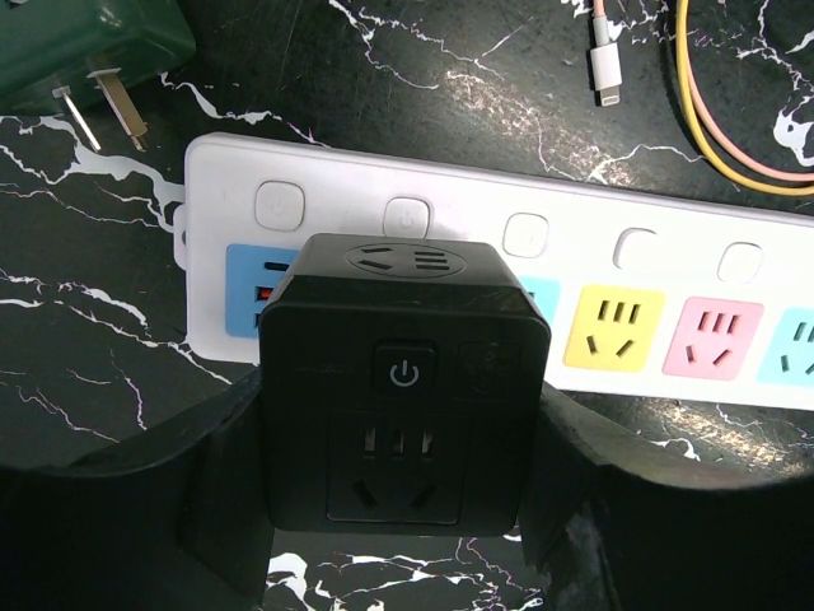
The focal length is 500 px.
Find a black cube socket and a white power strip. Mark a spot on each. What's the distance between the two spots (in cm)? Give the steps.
Black cube socket: at (405, 346), depth ≈ 9.8 cm
White power strip: at (668, 298), depth ≈ 18.5 cm
Difference across the image ≈ 9.9 cm
Depth difference = 18.5 - 9.8 = 8.7 cm
Total distance = √(difference across the image² + depth difference²) = √(9.9² + 8.7²) = 13.2 cm
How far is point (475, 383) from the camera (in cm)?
10.2
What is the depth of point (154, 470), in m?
0.07
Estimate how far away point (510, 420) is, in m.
0.11
